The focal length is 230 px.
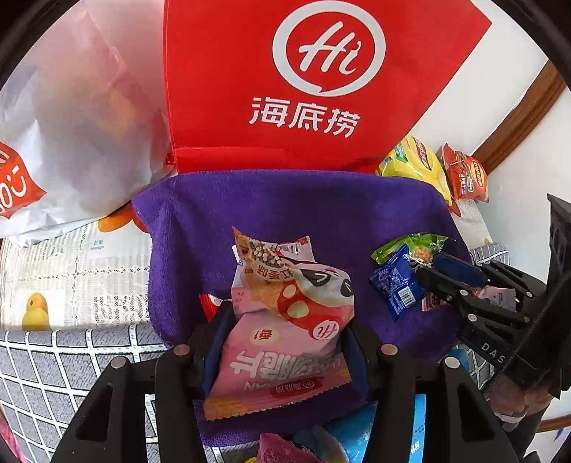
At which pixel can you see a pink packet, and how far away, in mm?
(285, 364), 81 mm

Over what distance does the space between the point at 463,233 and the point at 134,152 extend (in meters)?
0.479

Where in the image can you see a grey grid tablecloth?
(51,368)

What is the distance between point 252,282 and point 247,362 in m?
0.036

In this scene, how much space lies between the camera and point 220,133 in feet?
0.565

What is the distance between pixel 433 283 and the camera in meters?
0.148

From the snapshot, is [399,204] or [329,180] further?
[399,204]

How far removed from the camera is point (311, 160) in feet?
0.709

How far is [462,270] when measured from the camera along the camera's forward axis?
15.6cm

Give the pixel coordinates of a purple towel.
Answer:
(289, 207)

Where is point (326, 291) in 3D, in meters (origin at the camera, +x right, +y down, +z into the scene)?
(0.018, 0.026, 0.096)

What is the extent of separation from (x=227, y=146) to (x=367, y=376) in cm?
19.4

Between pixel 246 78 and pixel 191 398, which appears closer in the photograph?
pixel 191 398

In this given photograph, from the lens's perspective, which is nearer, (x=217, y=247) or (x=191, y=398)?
(x=191, y=398)

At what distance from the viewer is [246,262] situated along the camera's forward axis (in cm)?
10.3

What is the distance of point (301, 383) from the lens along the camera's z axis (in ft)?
0.275

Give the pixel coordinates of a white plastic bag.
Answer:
(87, 123)

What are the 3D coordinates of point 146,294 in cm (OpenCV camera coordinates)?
(-11.5, 5.0, 15.5)

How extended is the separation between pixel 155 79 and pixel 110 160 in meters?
0.092

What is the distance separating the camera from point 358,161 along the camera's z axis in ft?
0.741

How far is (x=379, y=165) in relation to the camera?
266 mm
